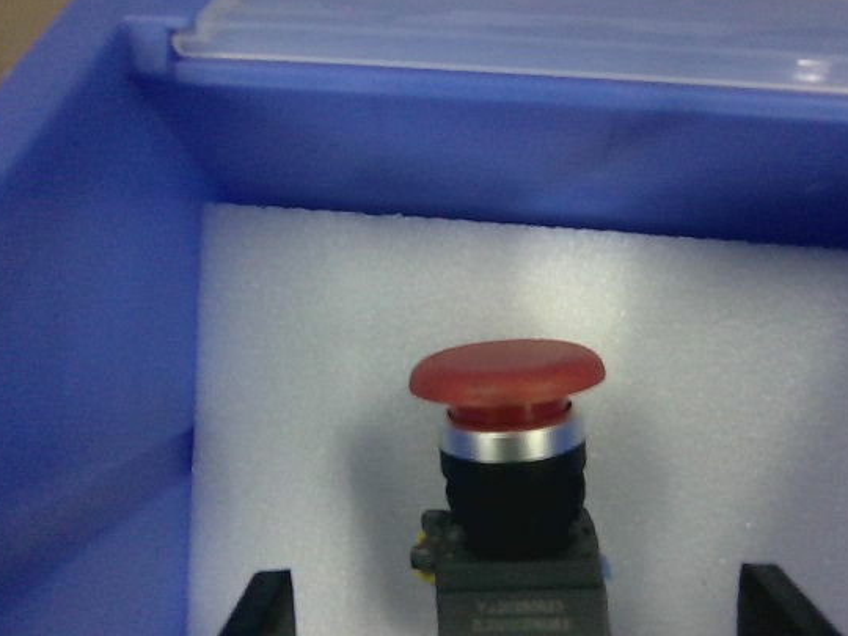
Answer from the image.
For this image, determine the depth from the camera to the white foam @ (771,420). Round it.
0.17 m.
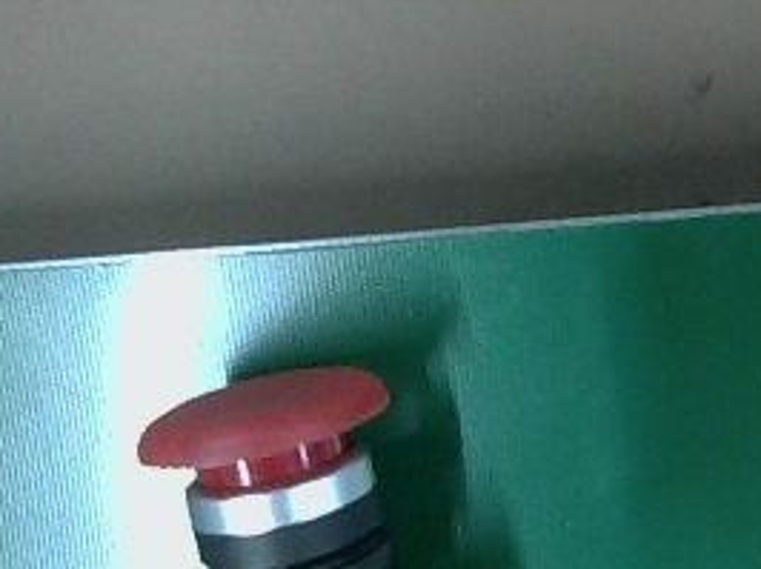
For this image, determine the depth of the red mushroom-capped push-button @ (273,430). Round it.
0.20 m.
